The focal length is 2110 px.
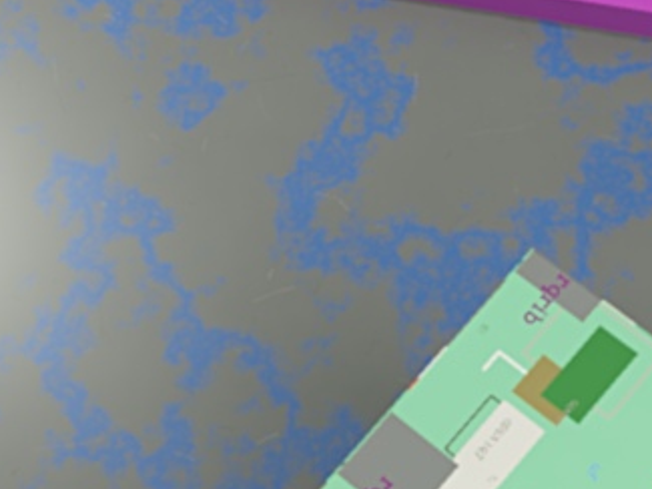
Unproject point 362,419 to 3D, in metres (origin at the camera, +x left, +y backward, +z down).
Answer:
(-0.012, -0.717, 0.059)

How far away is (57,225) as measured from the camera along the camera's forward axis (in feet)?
2.495

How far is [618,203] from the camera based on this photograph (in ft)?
2.413

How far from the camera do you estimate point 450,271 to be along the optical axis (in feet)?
2.407

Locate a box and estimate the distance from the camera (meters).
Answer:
[534, 483], 0.529 meters

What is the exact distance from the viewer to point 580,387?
21.17 inches

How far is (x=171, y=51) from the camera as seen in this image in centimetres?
78.3

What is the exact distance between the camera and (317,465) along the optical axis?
71.2 centimetres

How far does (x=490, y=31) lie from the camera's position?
769 mm

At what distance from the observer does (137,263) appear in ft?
2.462
